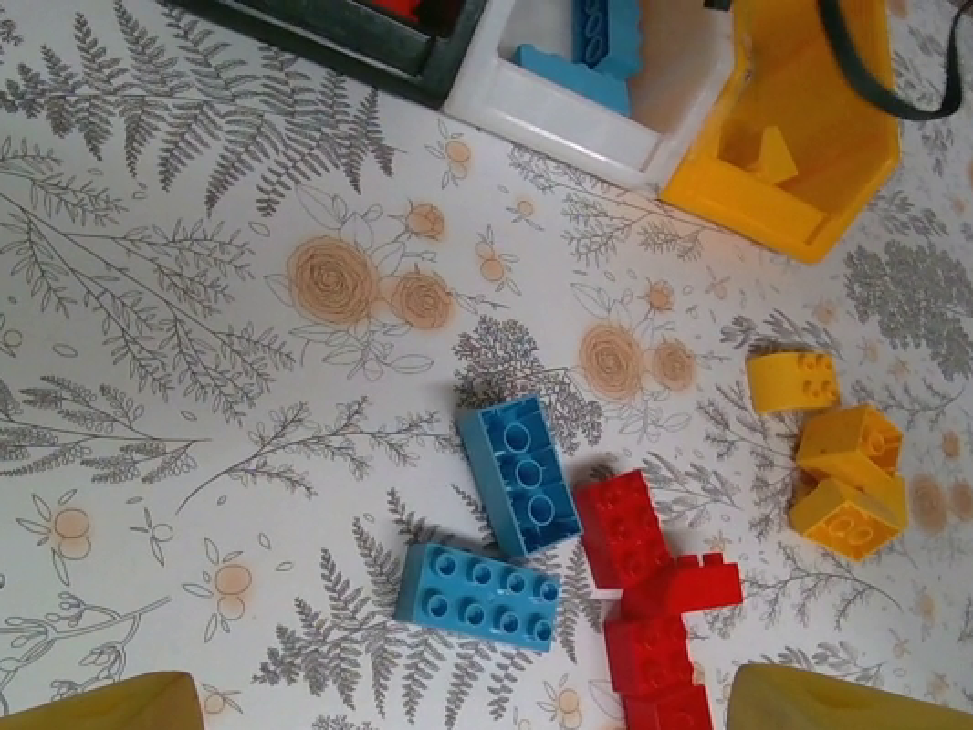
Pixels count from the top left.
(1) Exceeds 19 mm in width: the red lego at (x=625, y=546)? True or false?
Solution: True
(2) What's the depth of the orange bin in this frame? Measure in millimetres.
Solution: It's roughly 432 mm from the lens.
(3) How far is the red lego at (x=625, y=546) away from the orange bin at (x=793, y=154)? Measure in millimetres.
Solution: Around 281 mm, point to point.
